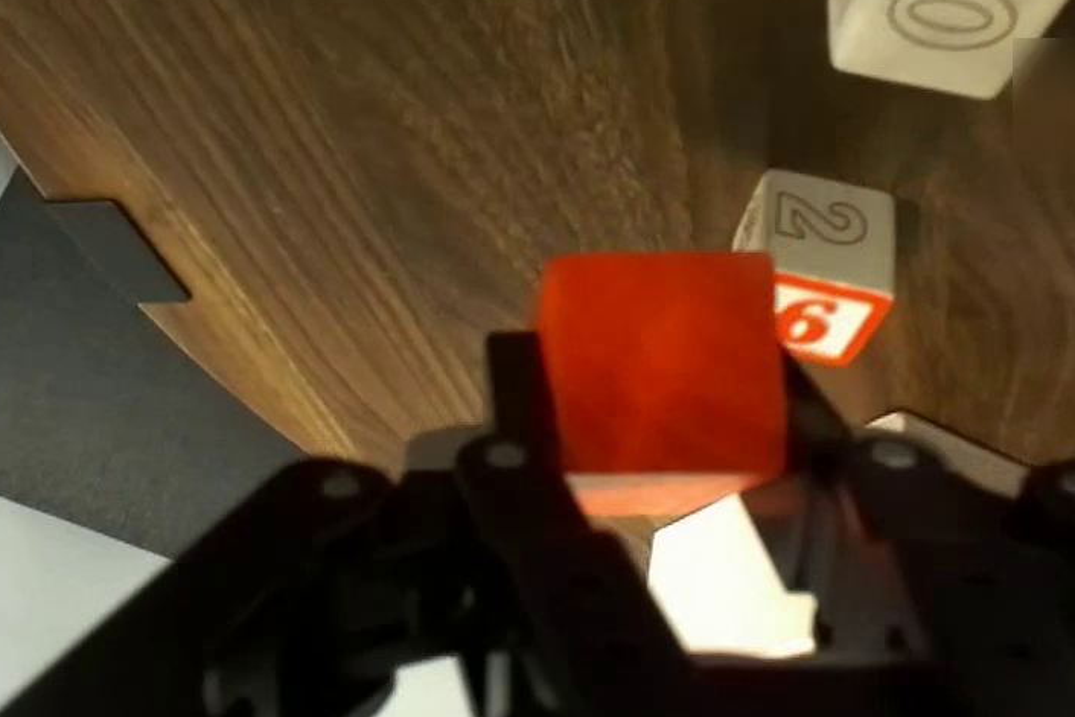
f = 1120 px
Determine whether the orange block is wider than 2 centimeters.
yes

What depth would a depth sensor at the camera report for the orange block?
15.0 centimeters

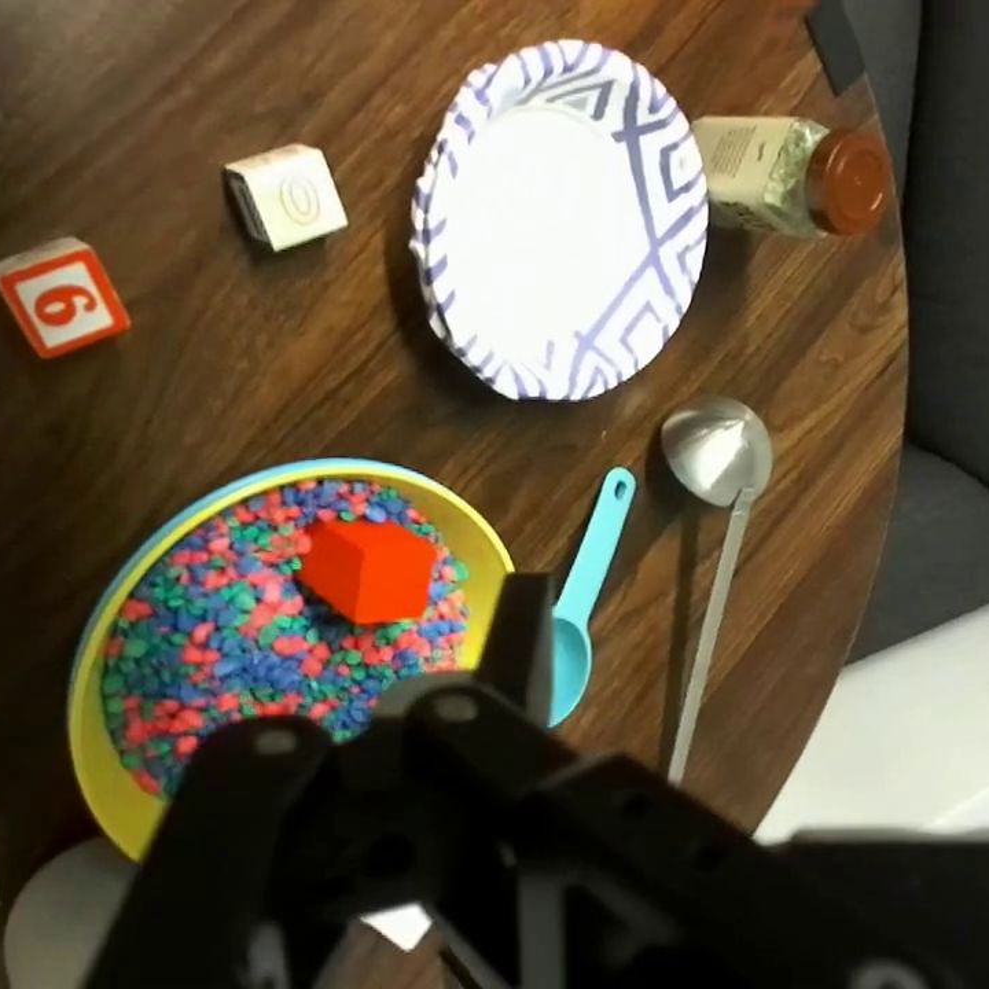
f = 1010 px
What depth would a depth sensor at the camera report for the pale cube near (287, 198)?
37.1 centimeters

